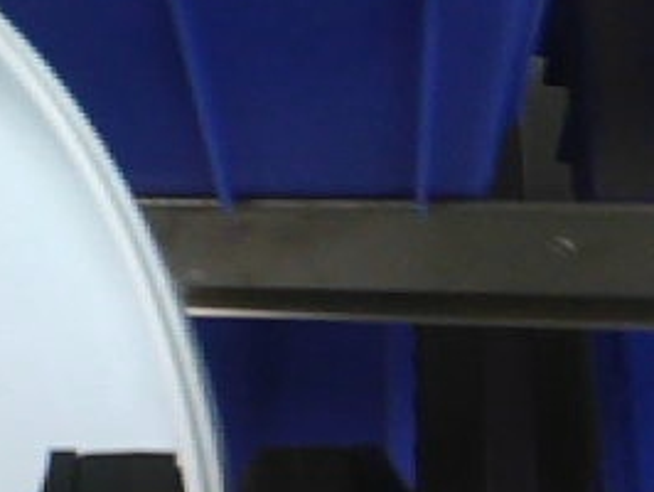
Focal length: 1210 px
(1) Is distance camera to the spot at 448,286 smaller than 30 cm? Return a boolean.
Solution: false
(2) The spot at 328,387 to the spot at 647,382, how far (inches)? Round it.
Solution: 8 in
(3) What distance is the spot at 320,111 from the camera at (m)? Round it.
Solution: 0.38 m
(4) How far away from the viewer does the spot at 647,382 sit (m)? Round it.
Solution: 0.82 m
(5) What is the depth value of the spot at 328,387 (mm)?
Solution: 811 mm
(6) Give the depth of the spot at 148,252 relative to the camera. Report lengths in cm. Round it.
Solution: 11 cm
